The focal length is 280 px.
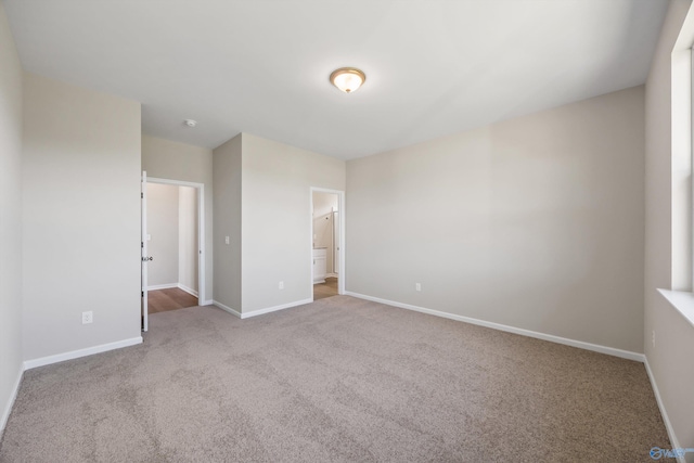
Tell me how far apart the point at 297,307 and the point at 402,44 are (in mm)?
3813

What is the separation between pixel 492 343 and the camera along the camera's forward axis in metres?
3.11

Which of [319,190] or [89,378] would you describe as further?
[319,190]

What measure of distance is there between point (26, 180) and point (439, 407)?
154 inches

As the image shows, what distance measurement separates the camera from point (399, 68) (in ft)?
7.93

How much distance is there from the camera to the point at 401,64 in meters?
2.36

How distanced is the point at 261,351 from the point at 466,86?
3328 mm

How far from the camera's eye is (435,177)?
419 cm

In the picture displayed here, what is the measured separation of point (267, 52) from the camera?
2.20m

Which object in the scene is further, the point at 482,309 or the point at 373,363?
the point at 482,309

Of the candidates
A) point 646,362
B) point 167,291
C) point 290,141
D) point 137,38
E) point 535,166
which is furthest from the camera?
point 167,291

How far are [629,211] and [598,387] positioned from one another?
168cm

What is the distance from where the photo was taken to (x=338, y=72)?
2.44 metres

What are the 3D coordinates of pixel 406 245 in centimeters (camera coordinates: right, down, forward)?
(96, 23, 456)

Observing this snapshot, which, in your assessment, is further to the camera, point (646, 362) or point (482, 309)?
point (482, 309)

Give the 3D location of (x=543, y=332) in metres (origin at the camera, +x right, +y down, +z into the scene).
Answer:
(2.24, 1.15, 3.19)

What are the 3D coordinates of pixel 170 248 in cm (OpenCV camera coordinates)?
(-392, 39, 625)

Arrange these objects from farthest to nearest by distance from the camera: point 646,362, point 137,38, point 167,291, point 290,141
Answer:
point 167,291 → point 290,141 → point 646,362 → point 137,38

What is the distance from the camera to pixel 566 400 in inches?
80.4

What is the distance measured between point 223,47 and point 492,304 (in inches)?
155

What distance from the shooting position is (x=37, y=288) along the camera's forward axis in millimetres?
2514

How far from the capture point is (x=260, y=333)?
341cm

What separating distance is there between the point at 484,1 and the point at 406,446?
106 inches
